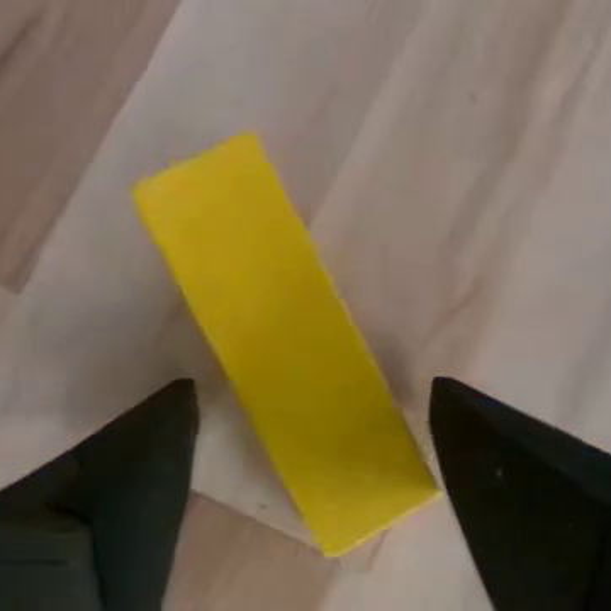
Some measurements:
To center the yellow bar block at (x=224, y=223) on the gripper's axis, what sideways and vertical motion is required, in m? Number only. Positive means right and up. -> [-0.017, 0.036]
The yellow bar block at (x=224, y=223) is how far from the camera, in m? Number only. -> 0.094
